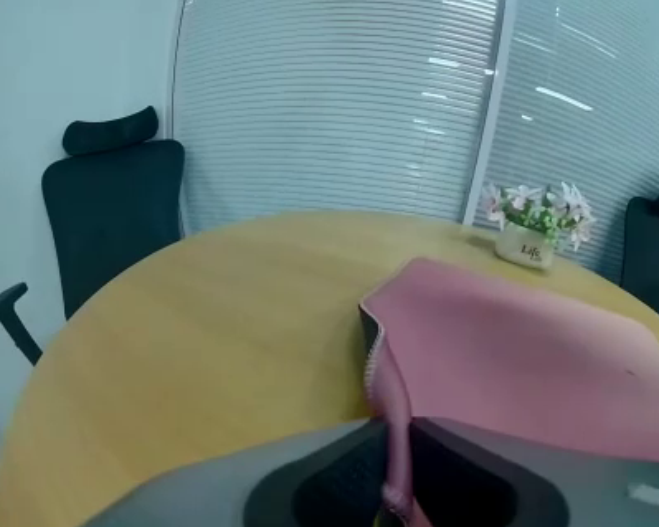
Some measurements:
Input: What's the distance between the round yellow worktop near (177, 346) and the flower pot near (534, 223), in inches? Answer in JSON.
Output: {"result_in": 22.6}
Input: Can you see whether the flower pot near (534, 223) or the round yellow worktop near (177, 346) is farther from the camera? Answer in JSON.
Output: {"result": "flower pot"}
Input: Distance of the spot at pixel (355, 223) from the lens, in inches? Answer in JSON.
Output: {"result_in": 24.4}
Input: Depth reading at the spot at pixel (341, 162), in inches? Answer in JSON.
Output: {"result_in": 30.6}
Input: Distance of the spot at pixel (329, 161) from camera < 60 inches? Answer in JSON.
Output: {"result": true}
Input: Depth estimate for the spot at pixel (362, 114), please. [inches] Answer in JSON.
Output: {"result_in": 27.7}
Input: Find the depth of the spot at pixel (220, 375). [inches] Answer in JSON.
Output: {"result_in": 7.6}
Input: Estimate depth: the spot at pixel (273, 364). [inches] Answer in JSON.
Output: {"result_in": 8.0}
